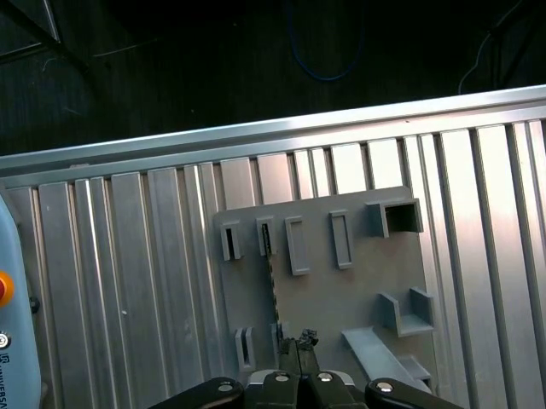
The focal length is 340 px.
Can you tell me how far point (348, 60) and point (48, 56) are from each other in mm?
1038

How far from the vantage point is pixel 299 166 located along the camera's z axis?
361 mm

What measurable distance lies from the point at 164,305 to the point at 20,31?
4.300 ft

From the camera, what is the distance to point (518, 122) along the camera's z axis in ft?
1.191

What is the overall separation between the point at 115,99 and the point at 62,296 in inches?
38.13

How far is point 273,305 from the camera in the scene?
1.156ft

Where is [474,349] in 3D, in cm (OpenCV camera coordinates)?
(21.8, 15.1, 35.9)

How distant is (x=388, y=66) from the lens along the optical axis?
1.162 metres

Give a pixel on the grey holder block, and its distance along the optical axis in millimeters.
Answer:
(358, 297), 353 millimeters

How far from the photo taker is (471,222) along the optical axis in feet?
1.183

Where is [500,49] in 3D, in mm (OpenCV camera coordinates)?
(791, -552, 1156)

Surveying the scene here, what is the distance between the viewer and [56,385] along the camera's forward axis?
356mm

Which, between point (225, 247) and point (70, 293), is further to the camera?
point (70, 293)

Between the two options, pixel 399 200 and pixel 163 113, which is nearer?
pixel 399 200

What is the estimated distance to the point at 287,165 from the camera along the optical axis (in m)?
0.361

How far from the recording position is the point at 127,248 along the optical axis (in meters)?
0.358

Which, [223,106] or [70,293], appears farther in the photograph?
[223,106]

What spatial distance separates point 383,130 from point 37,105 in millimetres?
1246
